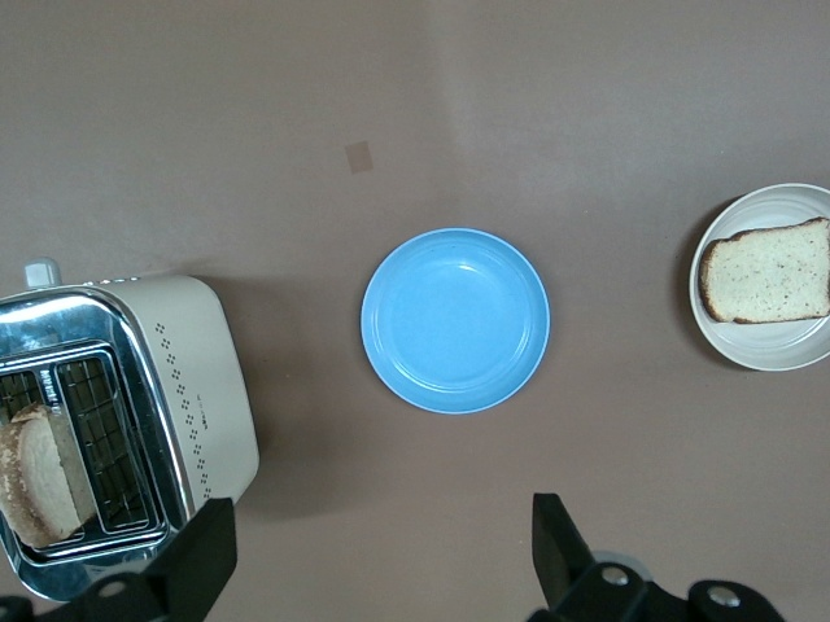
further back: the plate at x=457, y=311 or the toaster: The plate
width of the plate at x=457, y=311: 19.9 centimeters
